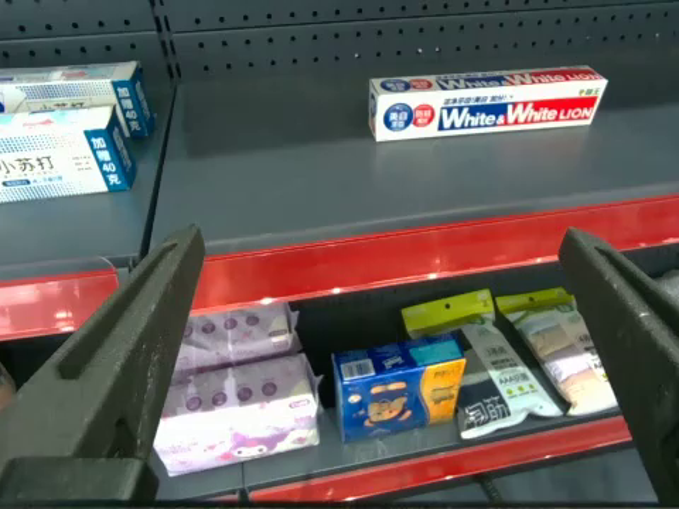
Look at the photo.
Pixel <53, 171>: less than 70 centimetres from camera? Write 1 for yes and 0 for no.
1

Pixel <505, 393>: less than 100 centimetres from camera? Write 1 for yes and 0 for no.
1

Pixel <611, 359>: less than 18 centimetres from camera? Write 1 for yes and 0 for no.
1

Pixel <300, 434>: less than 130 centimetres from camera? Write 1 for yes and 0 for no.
1

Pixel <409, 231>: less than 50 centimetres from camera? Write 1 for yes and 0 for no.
1

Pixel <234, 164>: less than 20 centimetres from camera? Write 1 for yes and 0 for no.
0

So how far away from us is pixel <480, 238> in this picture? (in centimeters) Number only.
33.8

